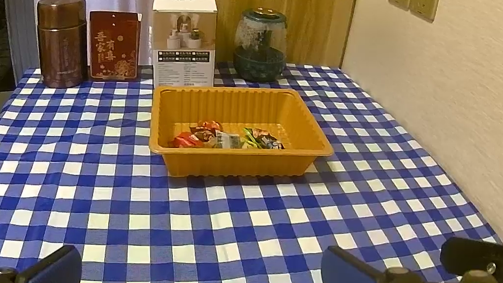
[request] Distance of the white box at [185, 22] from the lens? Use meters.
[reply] 0.728 meters
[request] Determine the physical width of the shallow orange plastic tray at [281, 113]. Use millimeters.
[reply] 277 millimeters
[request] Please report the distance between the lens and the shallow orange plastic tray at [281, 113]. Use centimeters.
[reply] 70.6 centimeters
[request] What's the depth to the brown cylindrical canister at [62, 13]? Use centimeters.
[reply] 70.3 centimeters
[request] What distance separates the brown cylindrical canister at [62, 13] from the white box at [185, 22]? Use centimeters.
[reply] 26.6 centimeters
